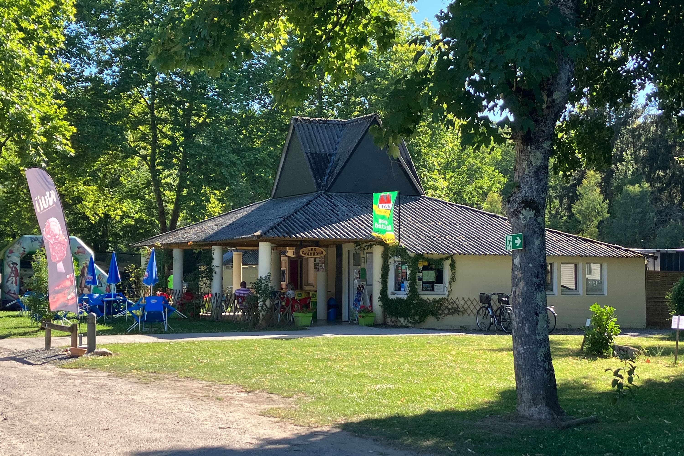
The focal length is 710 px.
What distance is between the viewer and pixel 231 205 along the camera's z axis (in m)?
42.2

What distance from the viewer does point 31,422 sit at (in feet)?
27.0

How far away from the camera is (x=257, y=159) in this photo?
36.2 m

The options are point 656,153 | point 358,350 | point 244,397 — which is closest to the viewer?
point 244,397

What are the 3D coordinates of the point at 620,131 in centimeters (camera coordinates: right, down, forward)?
(1519, -527, 3881)

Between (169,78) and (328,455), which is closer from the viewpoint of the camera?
(328,455)

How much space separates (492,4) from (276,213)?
1784cm

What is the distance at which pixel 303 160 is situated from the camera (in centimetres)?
2814

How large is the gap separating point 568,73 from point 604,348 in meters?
8.08

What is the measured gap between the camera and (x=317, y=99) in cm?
4291

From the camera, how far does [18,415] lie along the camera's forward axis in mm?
8633

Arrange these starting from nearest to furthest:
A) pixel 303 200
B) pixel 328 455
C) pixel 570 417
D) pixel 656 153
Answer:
1. pixel 328 455
2. pixel 570 417
3. pixel 303 200
4. pixel 656 153

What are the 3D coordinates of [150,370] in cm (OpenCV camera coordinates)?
(-344, 255, 1277)

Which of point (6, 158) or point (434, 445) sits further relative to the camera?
point (6, 158)

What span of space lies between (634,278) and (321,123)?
1389 cm

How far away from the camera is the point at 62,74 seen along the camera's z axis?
33.5 m

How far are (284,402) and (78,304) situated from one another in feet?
36.4

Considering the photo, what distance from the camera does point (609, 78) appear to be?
13.2 m

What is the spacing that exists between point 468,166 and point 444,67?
42.2 metres

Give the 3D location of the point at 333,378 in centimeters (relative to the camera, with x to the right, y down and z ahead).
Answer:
(-14, 247, 1166)

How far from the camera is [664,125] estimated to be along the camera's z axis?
22688 millimetres

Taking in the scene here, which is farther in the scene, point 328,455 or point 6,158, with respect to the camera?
point 6,158

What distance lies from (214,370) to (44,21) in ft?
66.0
